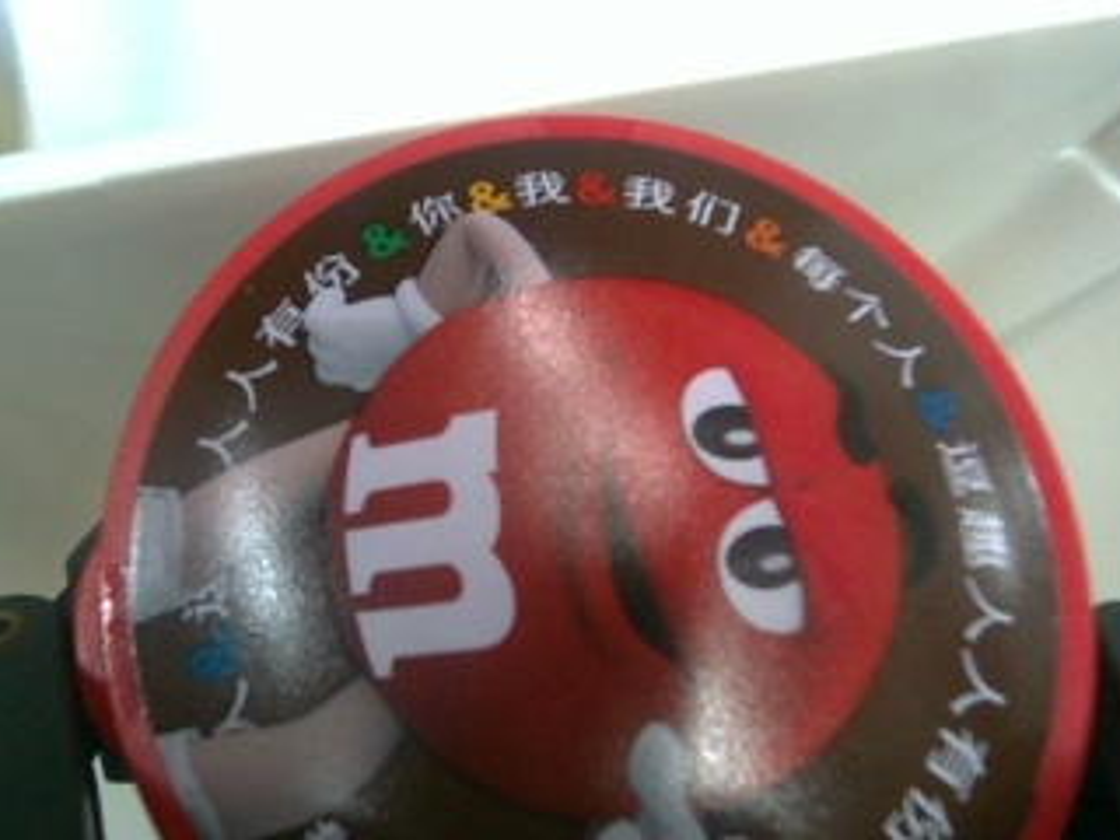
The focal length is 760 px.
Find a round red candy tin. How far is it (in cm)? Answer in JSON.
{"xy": [589, 554], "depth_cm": 4.6}
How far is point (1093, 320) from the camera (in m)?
0.121
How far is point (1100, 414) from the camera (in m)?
0.125
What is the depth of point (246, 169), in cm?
6.9
